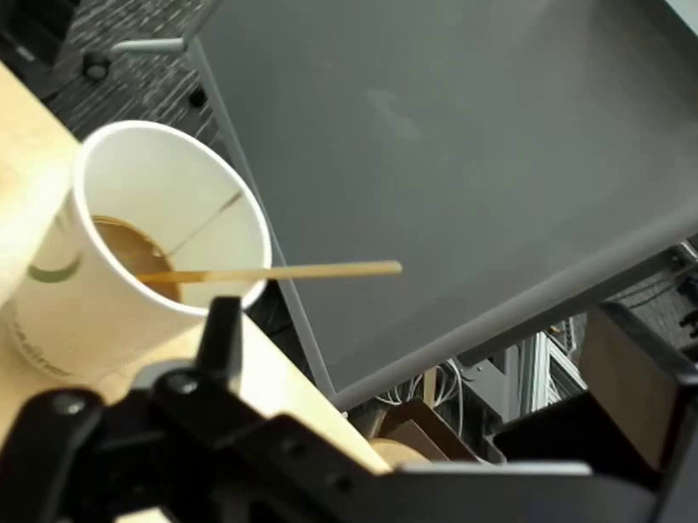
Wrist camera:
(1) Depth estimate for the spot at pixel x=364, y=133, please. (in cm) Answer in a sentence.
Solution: In this image, the depth of the spot at pixel x=364, y=133 is roughly 142.9 cm.
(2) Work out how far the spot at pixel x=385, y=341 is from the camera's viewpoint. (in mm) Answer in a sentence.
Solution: The camera sees the spot at pixel x=385, y=341 at a depth of 1410 mm.
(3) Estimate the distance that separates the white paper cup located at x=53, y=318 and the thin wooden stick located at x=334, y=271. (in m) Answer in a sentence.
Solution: The white paper cup located at x=53, y=318 and the thin wooden stick located at x=334, y=271 sit about 0.118 m from each other.
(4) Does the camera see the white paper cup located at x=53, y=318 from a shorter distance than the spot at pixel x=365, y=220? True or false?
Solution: True.
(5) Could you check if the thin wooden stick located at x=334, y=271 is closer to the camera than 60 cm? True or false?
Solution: True.
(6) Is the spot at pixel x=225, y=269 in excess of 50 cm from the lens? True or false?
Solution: False.
